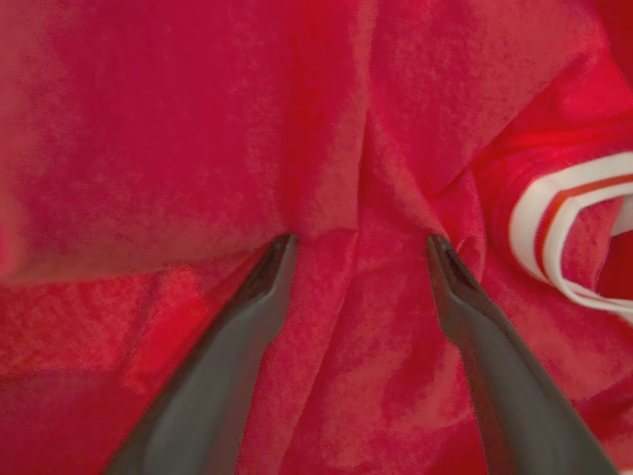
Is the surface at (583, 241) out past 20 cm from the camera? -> no
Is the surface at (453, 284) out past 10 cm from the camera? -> no
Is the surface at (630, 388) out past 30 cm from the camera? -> no
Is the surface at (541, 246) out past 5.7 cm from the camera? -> yes
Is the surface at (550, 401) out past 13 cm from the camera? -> no
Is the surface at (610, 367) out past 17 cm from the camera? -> no
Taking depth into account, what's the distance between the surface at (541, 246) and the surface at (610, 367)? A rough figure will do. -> 6 cm
